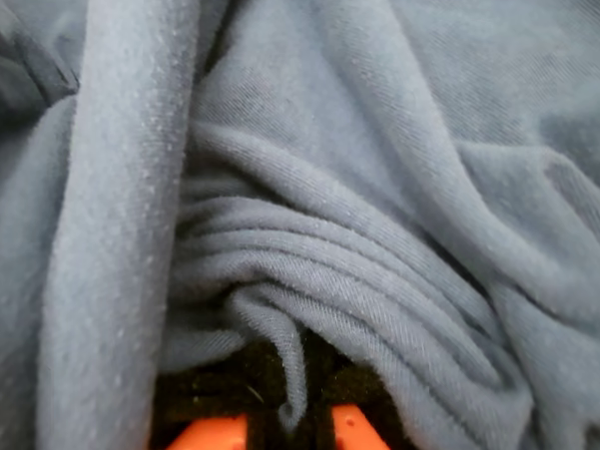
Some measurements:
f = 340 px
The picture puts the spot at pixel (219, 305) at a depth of 91mm.
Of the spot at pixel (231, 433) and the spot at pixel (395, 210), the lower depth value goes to the spot at pixel (231, 433).
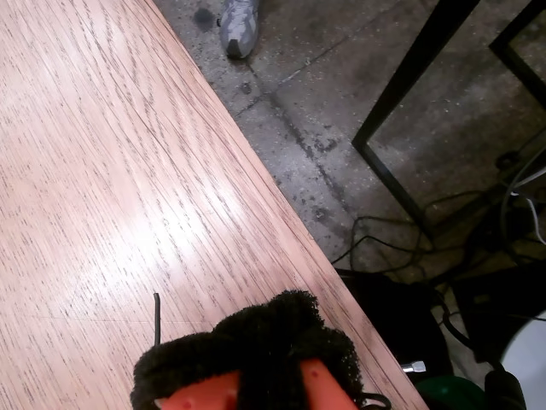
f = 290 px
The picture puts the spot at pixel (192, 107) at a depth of 95mm.
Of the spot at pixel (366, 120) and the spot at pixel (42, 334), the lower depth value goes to the spot at pixel (42, 334).
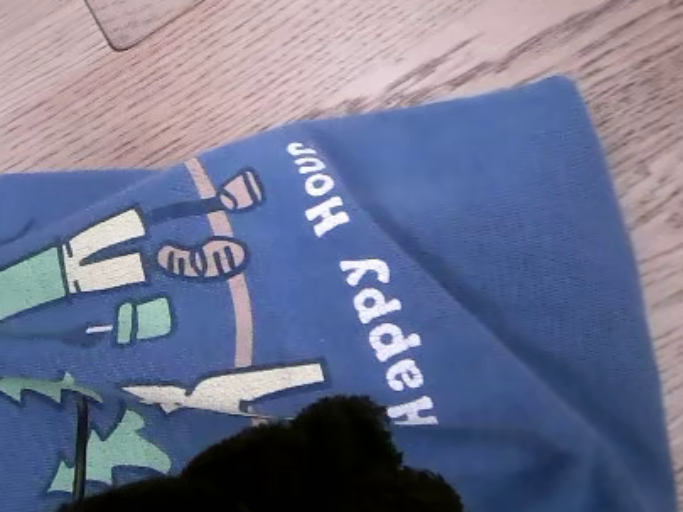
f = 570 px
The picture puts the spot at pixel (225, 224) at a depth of 178mm.
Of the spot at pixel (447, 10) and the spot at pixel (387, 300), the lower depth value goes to the spot at pixel (387, 300).
